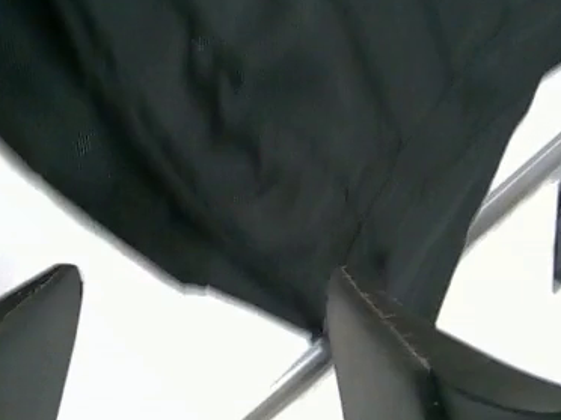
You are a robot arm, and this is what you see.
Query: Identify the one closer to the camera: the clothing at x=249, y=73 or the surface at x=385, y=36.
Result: the clothing at x=249, y=73
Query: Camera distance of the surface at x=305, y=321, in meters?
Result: 0.296 m
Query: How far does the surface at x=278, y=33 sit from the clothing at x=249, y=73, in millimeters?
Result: 17 mm
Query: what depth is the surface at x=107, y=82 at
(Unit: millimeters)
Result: 177 mm
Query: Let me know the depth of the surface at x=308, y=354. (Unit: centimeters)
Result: 33.3 cm
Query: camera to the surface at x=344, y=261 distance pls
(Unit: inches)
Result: 11.1 in
